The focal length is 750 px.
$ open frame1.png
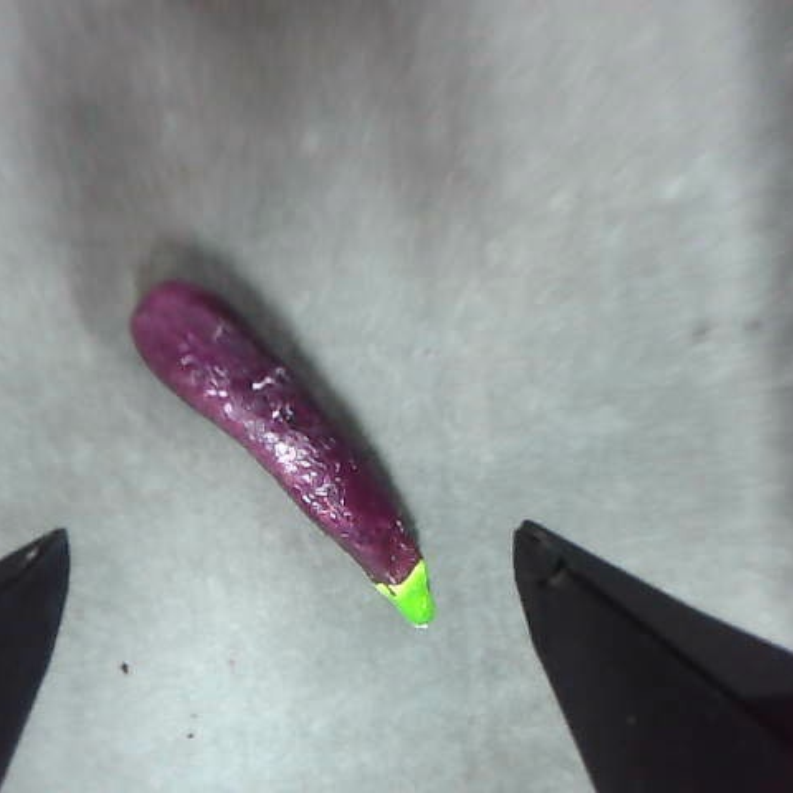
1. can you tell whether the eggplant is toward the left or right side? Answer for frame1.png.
left
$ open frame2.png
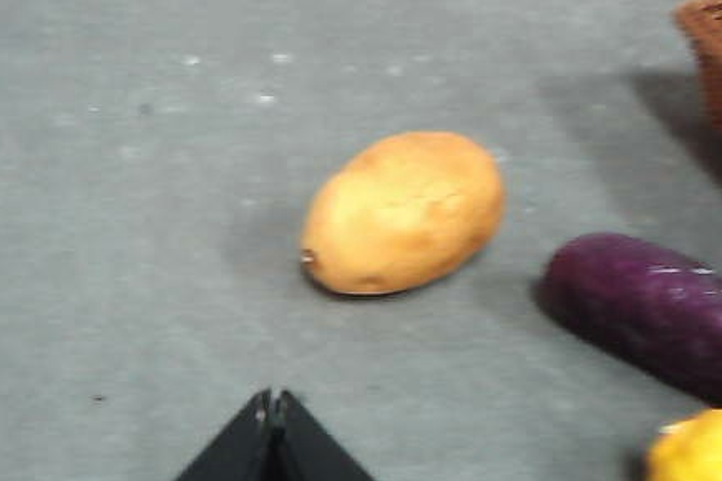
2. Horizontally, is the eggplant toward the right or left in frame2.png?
right
